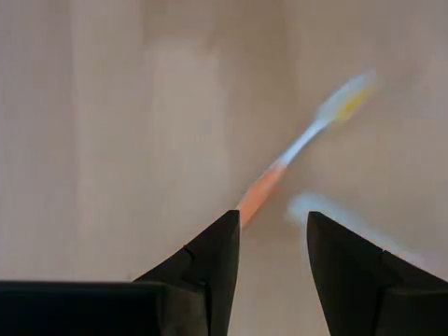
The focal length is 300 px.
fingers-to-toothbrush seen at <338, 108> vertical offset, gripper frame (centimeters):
up 2.8
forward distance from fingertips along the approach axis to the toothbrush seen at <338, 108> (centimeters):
9.1
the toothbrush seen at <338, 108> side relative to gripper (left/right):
right
